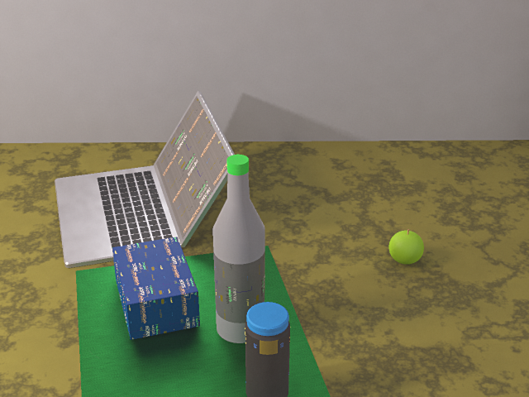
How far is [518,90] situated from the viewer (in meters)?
1.738

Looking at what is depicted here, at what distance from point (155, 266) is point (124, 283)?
62 millimetres

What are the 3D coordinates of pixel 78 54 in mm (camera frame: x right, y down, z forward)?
(-394, -307, 1675)

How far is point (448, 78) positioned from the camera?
67.75 inches

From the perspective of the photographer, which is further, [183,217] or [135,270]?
[183,217]

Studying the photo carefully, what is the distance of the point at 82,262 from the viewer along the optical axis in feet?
4.521

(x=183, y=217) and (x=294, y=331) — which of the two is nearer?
(x=294, y=331)

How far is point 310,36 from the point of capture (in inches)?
65.55

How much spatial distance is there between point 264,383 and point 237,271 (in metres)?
0.167

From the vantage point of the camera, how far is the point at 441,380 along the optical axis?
1.149 meters

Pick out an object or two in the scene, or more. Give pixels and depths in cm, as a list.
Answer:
- jar (267, 351): 104.1 cm
- bottle (237, 255): 112.8 cm

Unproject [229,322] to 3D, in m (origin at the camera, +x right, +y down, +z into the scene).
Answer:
(-0.053, 0.189, 1.198)

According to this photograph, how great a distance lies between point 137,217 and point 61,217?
145mm

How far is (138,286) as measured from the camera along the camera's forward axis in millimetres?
1220

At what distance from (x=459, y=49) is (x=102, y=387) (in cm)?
103.8

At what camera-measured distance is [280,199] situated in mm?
1577

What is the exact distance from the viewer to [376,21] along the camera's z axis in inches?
64.95
